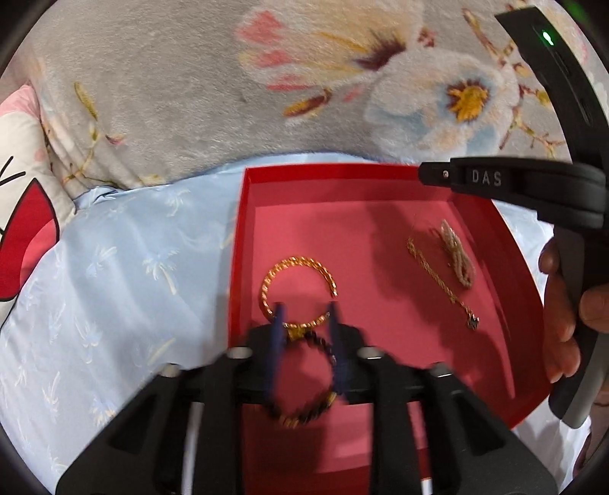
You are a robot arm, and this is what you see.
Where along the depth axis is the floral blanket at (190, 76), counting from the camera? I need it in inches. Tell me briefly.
The distance between the lens and the floral blanket at (190, 76) is 6.9in.
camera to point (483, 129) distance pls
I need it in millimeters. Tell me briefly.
Along the camera's viewing axis, point (483, 129) is 222mm out.
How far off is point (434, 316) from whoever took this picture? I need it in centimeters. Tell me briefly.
Point (434, 316) has a depth from the camera of 16.7cm.
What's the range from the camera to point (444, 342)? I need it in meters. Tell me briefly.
The z-distance from the camera to point (444, 342) is 0.154m.
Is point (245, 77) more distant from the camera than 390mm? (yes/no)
no
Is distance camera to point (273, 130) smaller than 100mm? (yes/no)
no
